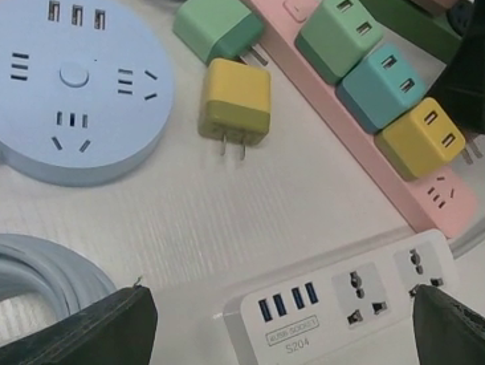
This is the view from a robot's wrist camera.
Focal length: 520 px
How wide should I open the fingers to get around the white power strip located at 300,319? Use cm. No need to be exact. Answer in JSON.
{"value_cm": 5}
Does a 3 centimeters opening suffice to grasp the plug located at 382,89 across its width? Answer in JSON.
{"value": false}
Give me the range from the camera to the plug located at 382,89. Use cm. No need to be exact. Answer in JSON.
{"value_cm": 32}
